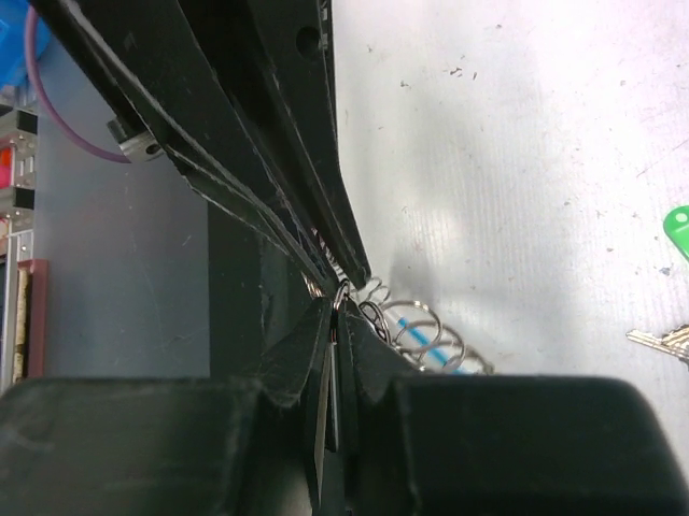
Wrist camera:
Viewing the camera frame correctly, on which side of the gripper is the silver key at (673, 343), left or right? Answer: Right
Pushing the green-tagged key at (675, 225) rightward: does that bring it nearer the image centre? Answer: No
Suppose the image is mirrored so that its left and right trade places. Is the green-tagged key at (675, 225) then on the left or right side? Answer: Left
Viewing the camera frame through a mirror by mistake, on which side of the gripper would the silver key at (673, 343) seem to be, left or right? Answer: Left
